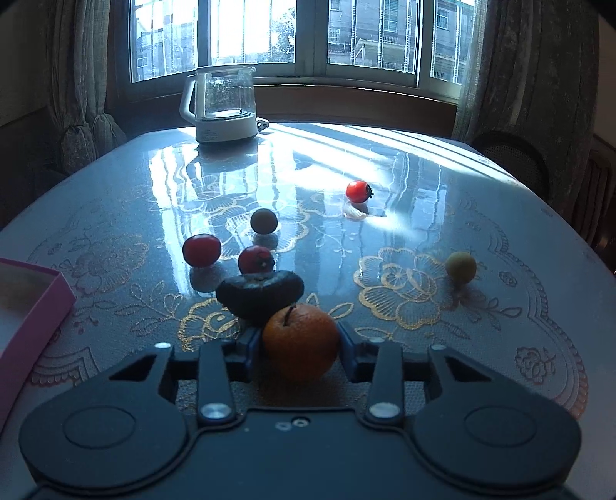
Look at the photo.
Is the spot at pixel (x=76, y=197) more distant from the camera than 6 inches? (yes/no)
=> yes
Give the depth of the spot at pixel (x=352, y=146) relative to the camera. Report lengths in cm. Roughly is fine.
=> 51 centimeters
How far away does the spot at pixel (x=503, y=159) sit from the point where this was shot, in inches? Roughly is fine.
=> 35 inches
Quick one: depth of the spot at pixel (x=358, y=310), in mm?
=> 184 millimeters
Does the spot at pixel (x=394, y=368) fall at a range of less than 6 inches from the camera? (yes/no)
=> yes
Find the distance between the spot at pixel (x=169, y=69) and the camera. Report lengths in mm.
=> 963 millimeters
